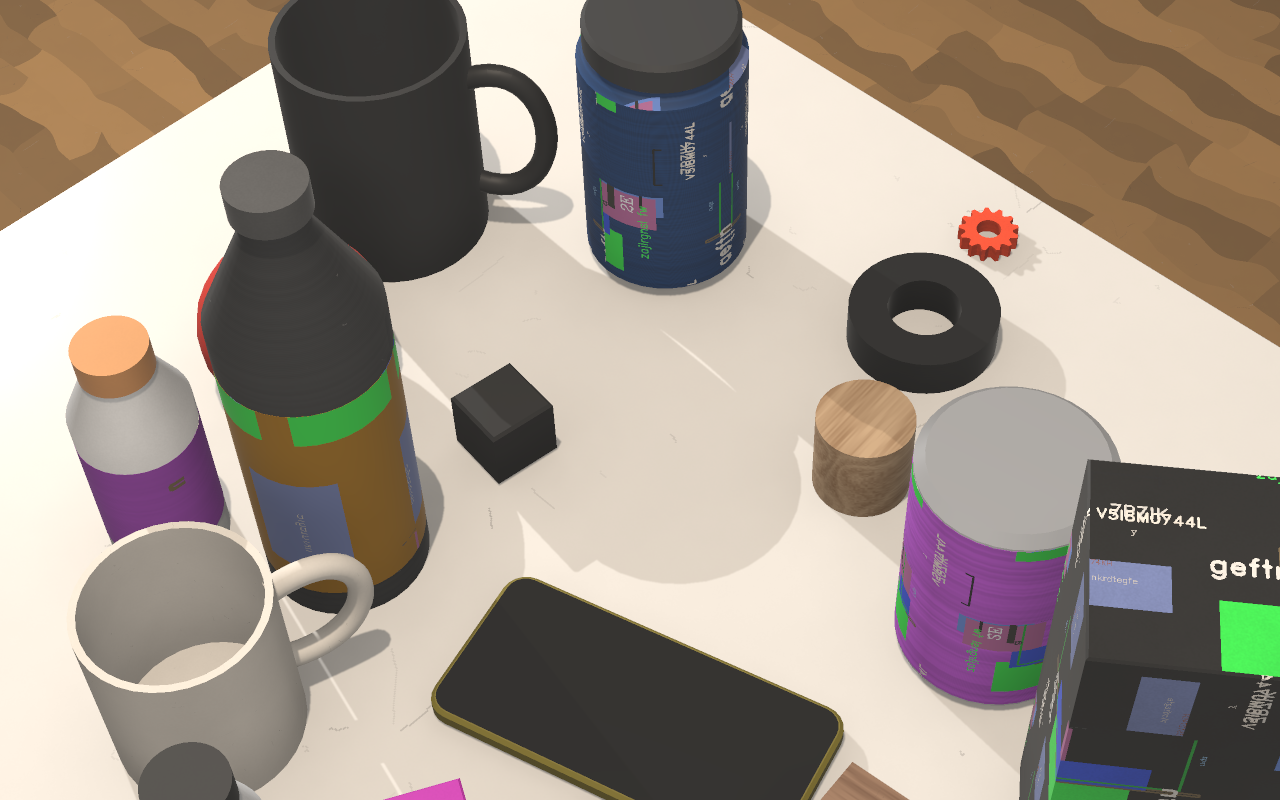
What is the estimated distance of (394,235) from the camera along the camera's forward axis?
3.074 ft

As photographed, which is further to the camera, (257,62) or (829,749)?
(257,62)

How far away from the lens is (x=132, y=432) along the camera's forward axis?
2.601 ft

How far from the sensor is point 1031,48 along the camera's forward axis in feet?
7.04

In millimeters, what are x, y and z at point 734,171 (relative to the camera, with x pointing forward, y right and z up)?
(911, 41, 99)

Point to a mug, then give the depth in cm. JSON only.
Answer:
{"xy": [193, 626], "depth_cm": 82.3}

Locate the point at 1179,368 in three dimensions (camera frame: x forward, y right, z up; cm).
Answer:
(91.4, 23.4, 1.4)

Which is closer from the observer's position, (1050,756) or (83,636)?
(1050,756)

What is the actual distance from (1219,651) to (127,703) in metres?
0.37

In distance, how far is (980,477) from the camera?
0.74 metres

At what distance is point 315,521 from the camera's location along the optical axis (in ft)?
2.61

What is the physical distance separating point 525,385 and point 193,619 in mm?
167

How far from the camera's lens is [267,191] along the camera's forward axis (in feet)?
2.30

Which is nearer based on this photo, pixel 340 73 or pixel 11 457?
pixel 11 457

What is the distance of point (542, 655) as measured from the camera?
0.82m

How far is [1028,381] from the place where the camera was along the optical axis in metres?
0.91

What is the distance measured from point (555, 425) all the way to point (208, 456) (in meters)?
0.15

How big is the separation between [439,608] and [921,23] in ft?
4.79
